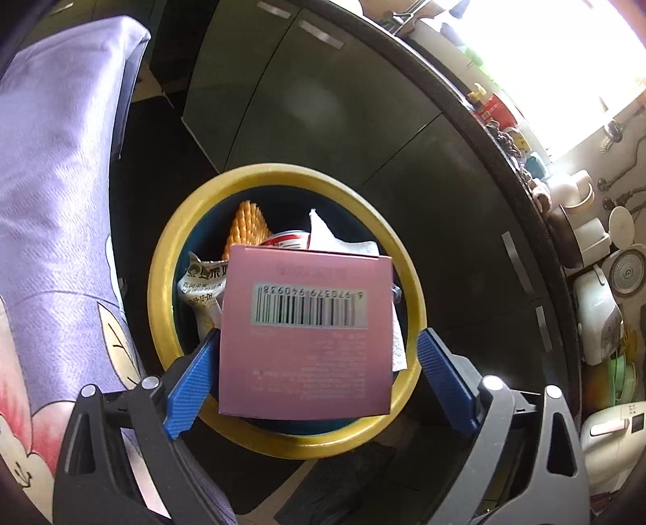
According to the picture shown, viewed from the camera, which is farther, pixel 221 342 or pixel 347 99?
pixel 347 99

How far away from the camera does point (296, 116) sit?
1.714 feet

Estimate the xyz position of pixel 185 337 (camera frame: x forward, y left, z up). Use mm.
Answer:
(136, 85, -46)

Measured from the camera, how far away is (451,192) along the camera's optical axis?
15.73 inches

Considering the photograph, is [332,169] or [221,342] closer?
[221,342]

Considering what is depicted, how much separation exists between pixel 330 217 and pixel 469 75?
908 millimetres

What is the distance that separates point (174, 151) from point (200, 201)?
0.94m

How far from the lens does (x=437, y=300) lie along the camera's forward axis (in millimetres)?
537

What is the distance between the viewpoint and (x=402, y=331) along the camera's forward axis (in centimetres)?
22.8

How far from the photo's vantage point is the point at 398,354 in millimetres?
172

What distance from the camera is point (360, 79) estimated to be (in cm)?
38.2

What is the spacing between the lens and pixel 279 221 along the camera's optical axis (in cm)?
24.3

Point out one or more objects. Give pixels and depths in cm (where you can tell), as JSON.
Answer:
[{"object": "purple flowered cloth", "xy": [53, 201]}, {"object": "yellow-rimmed dark trash bin", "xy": [161, 282], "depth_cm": 12.2}, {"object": "pink box", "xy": [306, 339], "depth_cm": 9.8}, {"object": "crowded counter", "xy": [565, 225]}]

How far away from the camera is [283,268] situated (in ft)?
0.34

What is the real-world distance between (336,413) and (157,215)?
0.86 meters

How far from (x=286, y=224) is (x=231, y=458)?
2.482 ft

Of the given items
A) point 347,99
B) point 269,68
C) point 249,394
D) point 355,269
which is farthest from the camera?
point 269,68

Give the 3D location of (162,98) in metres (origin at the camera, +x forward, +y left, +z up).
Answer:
(0.869, 0.818, 0.858)
